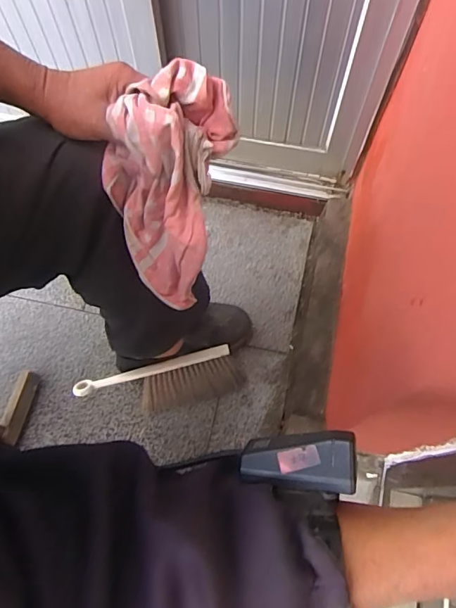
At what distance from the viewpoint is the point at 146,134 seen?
38.4cm

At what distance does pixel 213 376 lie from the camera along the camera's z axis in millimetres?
811

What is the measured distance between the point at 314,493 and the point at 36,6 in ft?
2.51

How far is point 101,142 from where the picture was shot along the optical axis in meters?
0.45

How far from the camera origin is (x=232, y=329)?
0.84 m

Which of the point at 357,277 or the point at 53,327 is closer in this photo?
the point at 357,277

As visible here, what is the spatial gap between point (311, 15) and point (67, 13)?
1.199 ft

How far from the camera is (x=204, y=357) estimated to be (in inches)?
30.93

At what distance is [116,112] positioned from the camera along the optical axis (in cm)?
39.5

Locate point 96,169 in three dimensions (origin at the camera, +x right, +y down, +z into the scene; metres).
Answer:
(-0.132, -0.135, 0.454)

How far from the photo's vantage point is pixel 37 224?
50.3 cm

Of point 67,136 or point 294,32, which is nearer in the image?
point 67,136

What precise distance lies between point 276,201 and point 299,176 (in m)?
0.07

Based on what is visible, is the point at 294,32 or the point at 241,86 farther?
the point at 241,86

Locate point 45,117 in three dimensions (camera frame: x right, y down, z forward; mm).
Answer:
(-174, -177, 431)

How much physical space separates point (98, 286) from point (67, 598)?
42.3cm

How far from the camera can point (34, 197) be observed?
47.5cm

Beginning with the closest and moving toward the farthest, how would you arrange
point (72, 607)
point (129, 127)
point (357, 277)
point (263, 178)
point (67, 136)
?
point (72, 607) < point (129, 127) < point (67, 136) < point (357, 277) < point (263, 178)

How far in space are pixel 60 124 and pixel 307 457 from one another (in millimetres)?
367

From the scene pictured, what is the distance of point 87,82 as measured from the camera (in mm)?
416

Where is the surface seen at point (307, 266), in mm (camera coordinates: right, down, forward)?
(164, -78, 936)

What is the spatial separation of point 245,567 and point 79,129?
0.39m

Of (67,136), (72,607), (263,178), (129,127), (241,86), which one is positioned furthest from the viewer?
(263,178)
